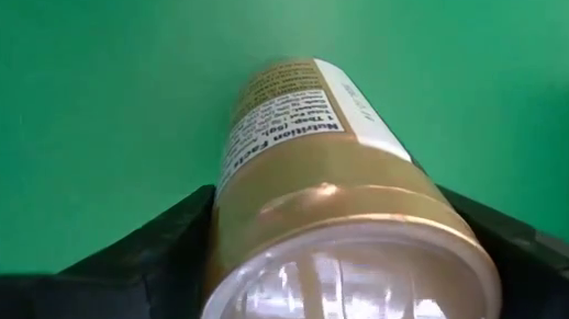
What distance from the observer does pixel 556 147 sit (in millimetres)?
214

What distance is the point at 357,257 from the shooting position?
67mm

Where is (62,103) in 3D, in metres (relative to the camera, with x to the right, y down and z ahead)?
(-0.107, -0.027, 0.171)

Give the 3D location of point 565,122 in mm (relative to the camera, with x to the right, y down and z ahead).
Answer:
(167, -22, 213)

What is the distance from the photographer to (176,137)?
180 mm

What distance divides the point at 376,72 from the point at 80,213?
0.168 meters

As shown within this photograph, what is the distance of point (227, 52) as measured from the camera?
18.0 cm

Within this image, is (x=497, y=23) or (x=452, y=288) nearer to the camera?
(x=452, y=288)

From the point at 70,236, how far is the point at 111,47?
95 mm

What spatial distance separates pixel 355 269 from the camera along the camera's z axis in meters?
0.067

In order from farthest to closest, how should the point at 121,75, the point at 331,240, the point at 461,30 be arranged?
the point at 461,30 → the point at 121,75 → the point at 331,240

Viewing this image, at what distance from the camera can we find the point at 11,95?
167 millimetres

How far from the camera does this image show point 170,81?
0.581 ft

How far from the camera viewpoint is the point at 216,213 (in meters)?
0.085

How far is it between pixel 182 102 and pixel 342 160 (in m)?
0.125

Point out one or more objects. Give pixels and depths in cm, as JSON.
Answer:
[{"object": "gold-capped jar", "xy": [327, 201], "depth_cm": 6.5}]

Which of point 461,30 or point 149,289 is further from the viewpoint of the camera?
point 461,30
